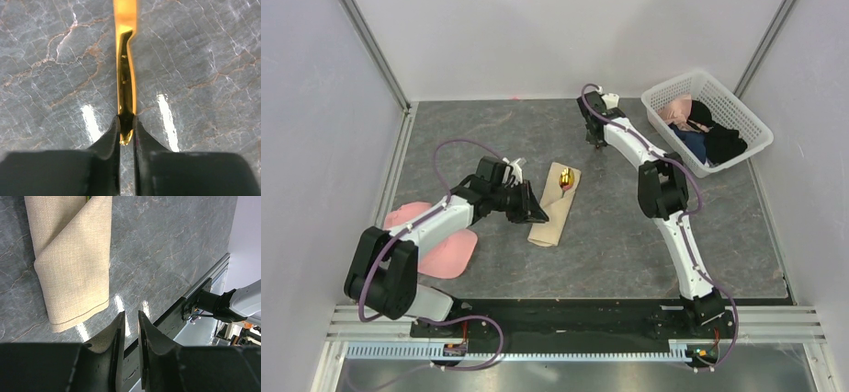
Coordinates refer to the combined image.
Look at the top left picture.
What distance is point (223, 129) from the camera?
0.518 ft

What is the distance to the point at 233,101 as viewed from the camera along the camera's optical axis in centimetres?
15.3

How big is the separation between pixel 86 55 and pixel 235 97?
0.482ft

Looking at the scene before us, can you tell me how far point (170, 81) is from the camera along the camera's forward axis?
149 mm

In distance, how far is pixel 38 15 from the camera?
13.8 cm

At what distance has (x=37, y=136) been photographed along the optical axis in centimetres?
15.8

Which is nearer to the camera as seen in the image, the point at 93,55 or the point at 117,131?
the point at 117,131

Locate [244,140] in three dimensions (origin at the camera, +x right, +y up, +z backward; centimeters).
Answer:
(11.7, -4.2, -16.0)

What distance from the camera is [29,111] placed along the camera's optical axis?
0.153 m

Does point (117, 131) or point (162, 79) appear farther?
point (162, 79)

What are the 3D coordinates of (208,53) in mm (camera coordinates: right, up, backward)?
(72, 42, -145)

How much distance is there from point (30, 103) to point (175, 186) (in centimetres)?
16.1

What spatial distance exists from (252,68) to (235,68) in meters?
0.015

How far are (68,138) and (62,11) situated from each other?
0.118 m

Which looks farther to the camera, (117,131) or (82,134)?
(82,134)

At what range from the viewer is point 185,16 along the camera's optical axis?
13.9 cm

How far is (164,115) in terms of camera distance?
0.155m

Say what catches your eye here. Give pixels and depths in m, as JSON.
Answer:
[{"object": "knife", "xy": [125, 69], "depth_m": 0.145}]
